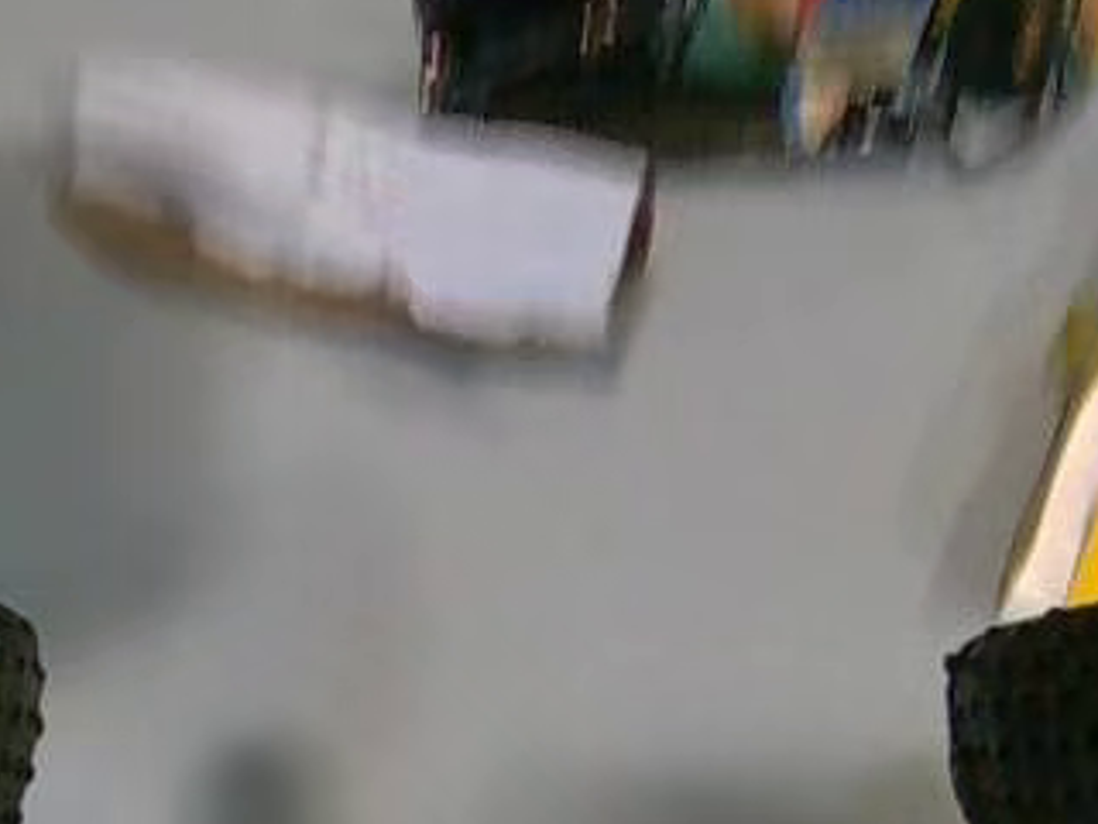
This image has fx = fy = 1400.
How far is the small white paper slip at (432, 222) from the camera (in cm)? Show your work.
Real size ~ 8.9 cm
Edges: (62, 142), (632, 266)
Size in the image = sqrt((632 - 62)**2 + (266 - 142)**2) = 583 px
Distance from the camera = focal length * real size / size in the image = 1400 * 8.9 / 583 = 21.4 cm
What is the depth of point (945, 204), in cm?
23.4
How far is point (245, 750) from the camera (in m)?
0.165
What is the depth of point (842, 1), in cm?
20.6
